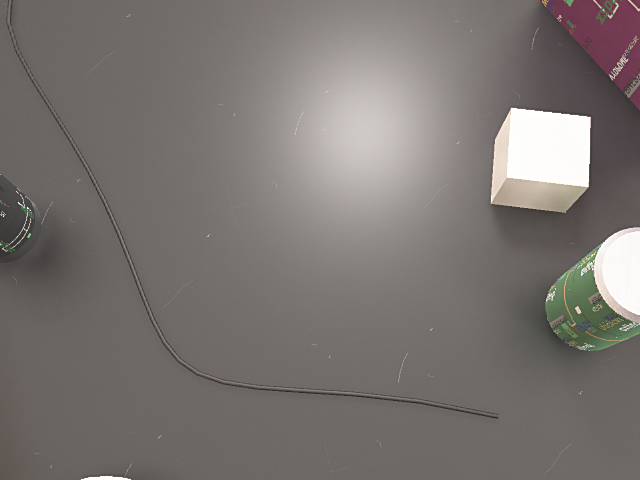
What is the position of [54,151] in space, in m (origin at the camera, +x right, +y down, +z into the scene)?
(-0.233, -0.078, 0.644)

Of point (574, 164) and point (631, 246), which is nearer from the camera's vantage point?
point (631, 246)

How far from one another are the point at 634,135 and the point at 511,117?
137 millimetres

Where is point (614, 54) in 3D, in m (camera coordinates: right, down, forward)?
(0.255, -0.161, 0.635)

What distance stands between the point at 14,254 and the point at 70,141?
110 millimetres

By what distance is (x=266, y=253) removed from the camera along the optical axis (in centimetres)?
61.4

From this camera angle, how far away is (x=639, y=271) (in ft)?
1.575

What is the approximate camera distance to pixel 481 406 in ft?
1.887

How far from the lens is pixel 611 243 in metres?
0.486

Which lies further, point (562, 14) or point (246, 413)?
point (562, 14)

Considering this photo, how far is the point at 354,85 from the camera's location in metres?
0.659

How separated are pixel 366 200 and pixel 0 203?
11.39 inches

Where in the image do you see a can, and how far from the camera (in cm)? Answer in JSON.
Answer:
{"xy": [599, 295], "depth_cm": 48.2}

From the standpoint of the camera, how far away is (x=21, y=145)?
2.119ft

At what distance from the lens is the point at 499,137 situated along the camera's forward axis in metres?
0.621

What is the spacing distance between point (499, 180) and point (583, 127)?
7.6 cm

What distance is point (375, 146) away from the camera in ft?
2.105

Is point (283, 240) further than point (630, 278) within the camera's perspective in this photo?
Yes
